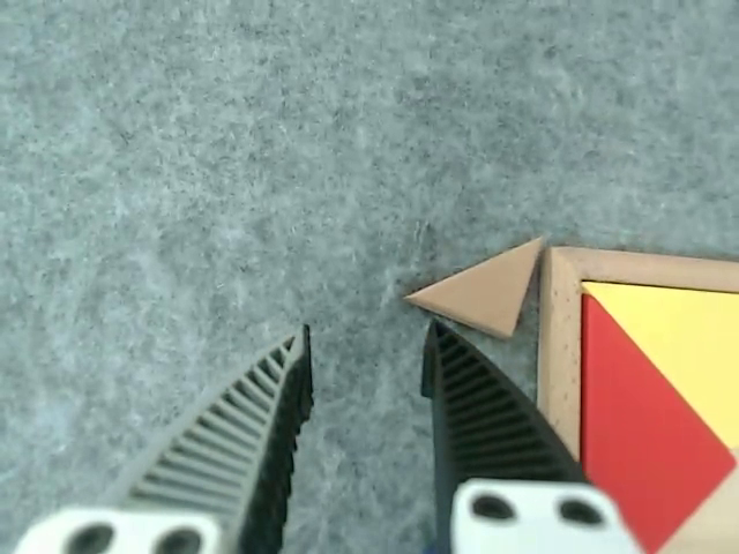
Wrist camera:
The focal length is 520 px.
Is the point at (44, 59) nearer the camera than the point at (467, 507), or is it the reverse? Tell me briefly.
the point at (467, 507)
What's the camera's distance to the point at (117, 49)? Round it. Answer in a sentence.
It's about 16 centimeters away.
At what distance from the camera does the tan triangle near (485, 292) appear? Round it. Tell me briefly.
About 15 centimeters from the camera.
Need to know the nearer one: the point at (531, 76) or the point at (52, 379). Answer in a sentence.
The point at (52, 379) is closer.
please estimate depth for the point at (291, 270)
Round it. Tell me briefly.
Depth: 15 centimeters.
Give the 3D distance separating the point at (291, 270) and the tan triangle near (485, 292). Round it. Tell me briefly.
About 6 centimeters, straight-line.
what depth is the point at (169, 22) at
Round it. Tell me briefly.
16 centimeters from the camera.
